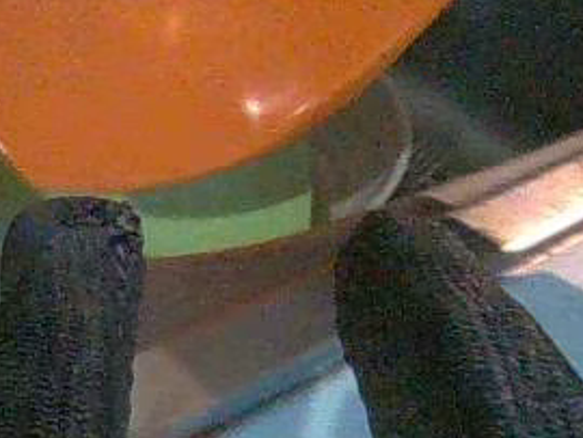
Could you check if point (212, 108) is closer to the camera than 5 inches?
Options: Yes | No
No
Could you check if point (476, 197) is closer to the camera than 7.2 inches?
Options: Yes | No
No
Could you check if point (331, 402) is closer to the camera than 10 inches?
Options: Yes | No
Yes
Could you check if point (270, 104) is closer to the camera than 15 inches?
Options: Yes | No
Yes
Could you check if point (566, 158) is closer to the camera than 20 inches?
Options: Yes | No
Yes
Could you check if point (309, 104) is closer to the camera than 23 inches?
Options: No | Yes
Yes
